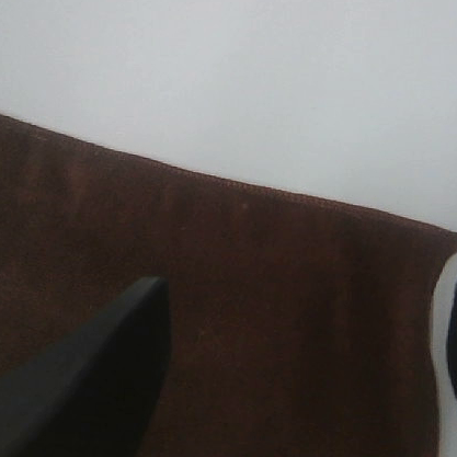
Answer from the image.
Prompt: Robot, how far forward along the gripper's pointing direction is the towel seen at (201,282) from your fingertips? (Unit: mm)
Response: about 87mm

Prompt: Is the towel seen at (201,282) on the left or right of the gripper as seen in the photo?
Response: left

